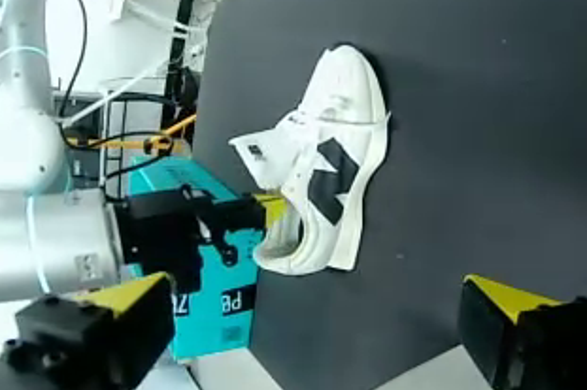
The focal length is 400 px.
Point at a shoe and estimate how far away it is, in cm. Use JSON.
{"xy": [321, 157], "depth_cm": 44.6}
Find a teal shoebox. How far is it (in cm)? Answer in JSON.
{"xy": [216, 313], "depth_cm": 64.4}
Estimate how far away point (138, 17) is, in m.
3.011
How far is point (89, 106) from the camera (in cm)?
256.8
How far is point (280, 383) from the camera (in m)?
0.619
